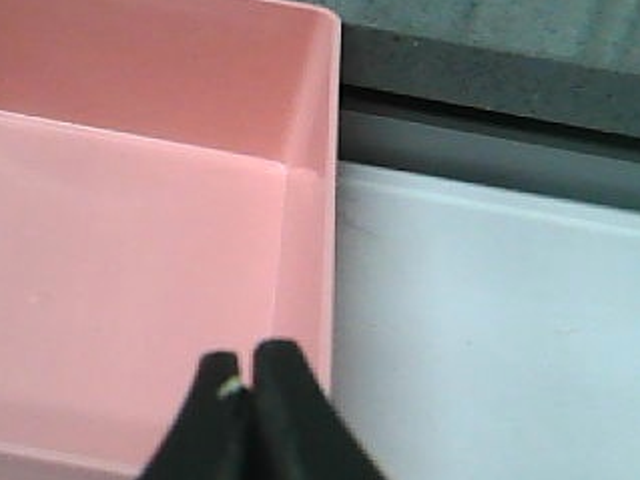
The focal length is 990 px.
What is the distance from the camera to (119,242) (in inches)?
19.49

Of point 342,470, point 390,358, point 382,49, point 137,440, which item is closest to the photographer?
point 342,470

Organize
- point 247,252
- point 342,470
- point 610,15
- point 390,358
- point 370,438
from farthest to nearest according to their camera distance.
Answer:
point 610,15 > point 247,252 > point 390,358 > point 370,438 > point 342,470

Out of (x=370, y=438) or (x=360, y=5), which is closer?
(x=370, y=438)

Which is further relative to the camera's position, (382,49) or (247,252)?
(382,49)

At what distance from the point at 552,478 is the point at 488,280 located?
12.7 centimetres

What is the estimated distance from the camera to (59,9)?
0.521 metres

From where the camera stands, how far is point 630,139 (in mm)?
606

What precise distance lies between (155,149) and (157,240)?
81 millimetres

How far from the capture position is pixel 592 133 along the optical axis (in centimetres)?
60.2

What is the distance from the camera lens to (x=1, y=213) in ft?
1.613

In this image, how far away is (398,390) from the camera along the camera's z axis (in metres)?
0.465

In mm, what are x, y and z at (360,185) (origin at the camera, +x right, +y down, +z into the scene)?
(24, -32, 587)

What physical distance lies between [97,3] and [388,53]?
164 mm

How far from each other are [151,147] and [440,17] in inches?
7.22

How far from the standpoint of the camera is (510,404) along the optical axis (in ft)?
1.556

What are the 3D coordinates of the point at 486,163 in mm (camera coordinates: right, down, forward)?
(101, -47, 607)

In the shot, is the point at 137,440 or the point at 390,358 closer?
the point at 137,440

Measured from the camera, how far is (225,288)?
1.595 ft

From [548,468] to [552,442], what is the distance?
1.6cm

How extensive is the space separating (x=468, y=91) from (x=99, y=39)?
0.211 meters

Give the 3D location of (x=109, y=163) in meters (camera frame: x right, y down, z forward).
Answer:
(-0.118, -0.042, 0.544)

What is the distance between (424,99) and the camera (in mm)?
591
